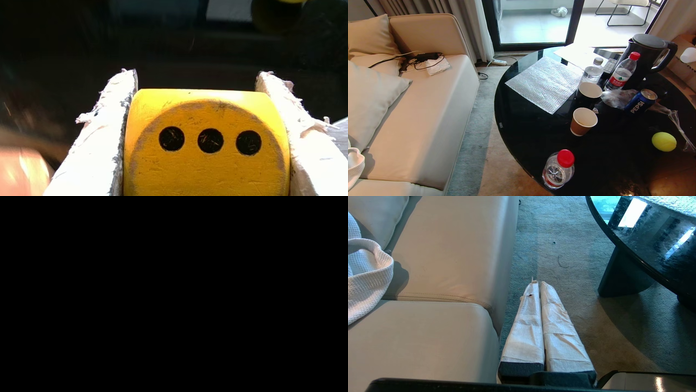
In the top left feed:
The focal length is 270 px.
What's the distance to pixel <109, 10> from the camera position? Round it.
32 centimeters
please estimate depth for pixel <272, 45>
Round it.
31 centimeters
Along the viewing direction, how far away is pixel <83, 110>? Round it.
27 centimeters
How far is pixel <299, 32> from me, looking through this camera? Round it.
31 centimeters
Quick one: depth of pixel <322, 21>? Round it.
32 centimeters
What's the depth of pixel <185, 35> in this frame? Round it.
31 centimeters
